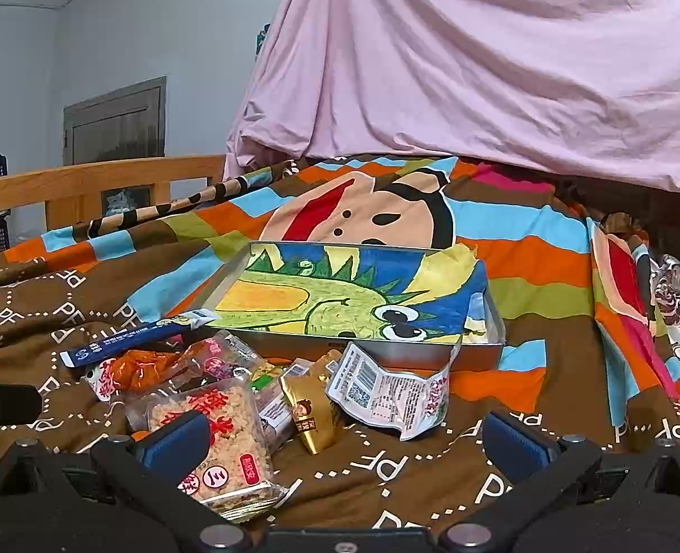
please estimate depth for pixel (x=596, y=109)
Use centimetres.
The camera is 60.3 cm from pixel (x=596, y=109).

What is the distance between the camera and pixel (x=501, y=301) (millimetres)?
528 mm.

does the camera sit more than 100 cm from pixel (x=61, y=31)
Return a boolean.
True

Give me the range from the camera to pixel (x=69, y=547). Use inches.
1.6 in or so.

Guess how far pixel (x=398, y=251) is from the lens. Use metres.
The camera is 0.630 m from pixel (x=398, y=251).

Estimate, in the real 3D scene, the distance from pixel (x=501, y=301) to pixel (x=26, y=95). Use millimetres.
Estimated: 2586 mm.

